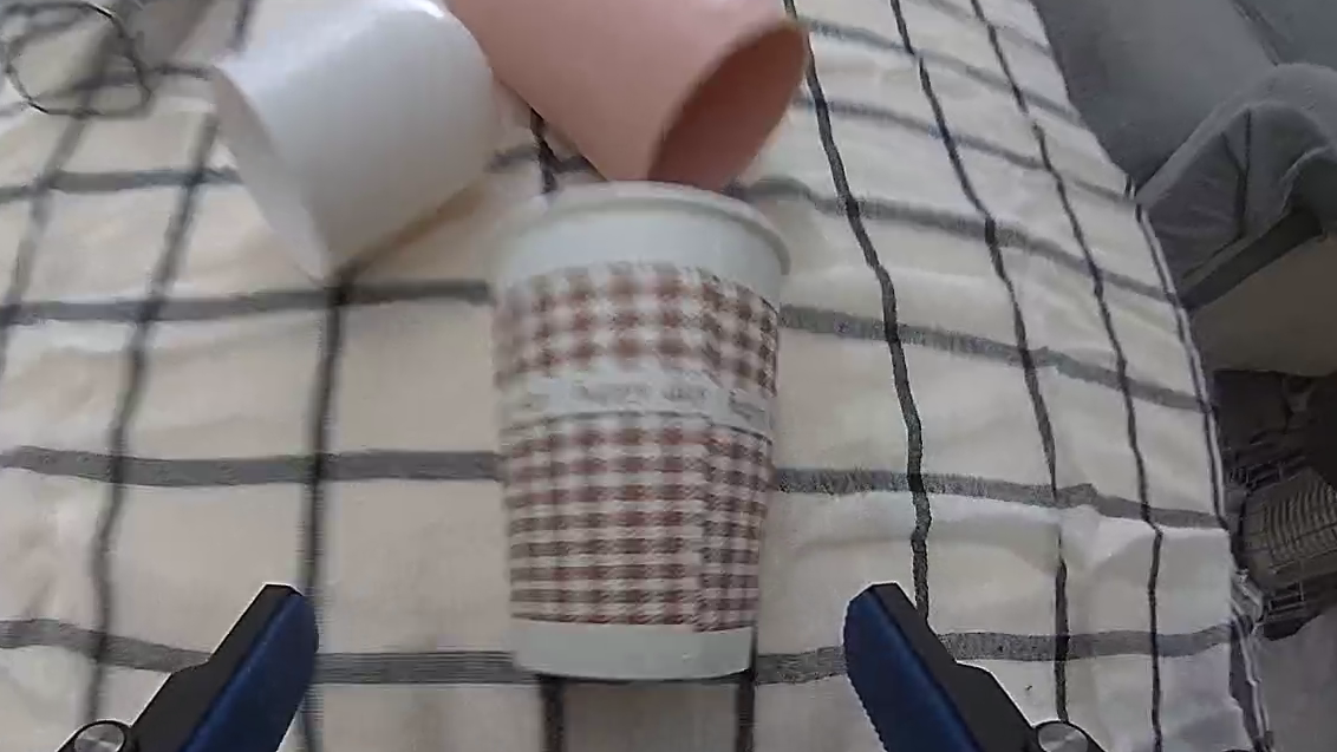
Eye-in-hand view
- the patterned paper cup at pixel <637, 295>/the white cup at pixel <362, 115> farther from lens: the white cup
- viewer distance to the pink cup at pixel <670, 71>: 168 millimeters
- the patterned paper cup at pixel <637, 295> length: 95 millimeters
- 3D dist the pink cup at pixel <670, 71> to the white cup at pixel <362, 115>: 76 millimeters
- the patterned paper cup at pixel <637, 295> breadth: 55 millimeters
